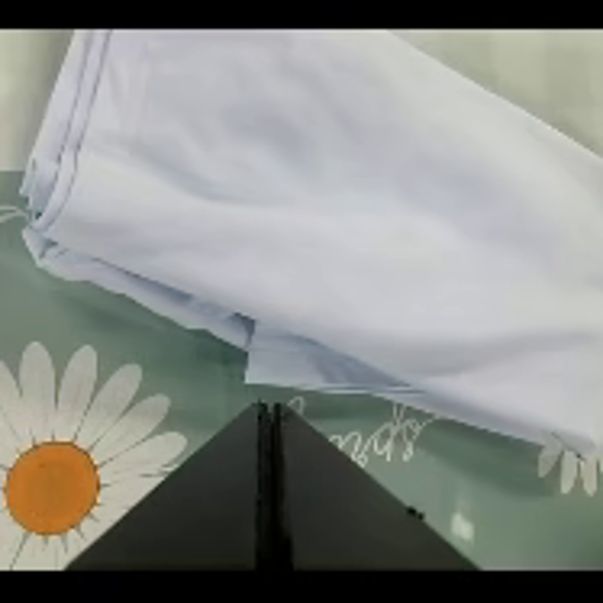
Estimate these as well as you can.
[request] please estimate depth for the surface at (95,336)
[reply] 32.9 cm
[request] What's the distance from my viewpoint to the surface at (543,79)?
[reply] 46.5 cm
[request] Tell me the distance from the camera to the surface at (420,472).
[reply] 40.5 cm
